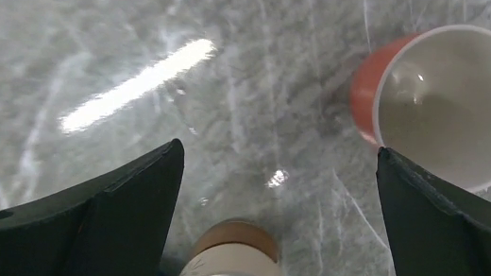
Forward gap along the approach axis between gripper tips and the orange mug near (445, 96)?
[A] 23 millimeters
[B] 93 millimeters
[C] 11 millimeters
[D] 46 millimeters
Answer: B
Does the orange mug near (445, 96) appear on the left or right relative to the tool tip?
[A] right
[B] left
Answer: A
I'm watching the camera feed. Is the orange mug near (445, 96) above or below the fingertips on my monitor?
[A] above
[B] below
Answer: A
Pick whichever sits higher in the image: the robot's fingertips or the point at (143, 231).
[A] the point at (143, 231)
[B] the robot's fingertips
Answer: B
